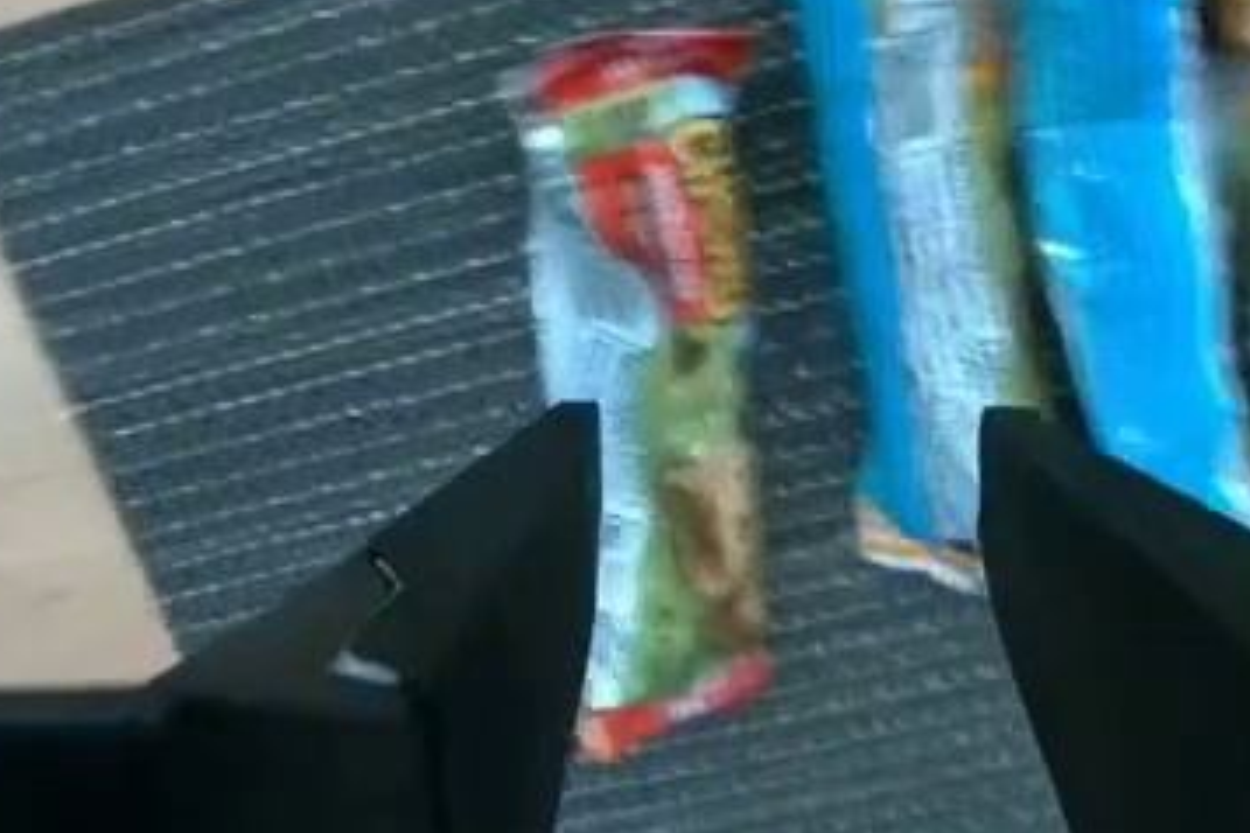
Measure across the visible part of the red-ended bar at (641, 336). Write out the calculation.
Actual size ≈ 12.6 cm
Endpoints: (630, 33), (656, 736)
Apparent size = √((656 - 630)² + (736 - 33)²) = 703 px
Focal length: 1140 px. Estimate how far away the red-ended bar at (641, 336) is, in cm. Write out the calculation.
Distance = focal length × actual size / apparent size = 1140 × 12.6 / 703 = 20.4 cm
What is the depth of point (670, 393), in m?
0.191
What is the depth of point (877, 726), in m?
0.231
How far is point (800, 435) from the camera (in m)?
0.215
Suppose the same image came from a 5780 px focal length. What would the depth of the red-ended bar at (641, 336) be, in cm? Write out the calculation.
Distance = focal length × actual size / apparent size = 5780 × 12.6 / 703 = 103.6 cm
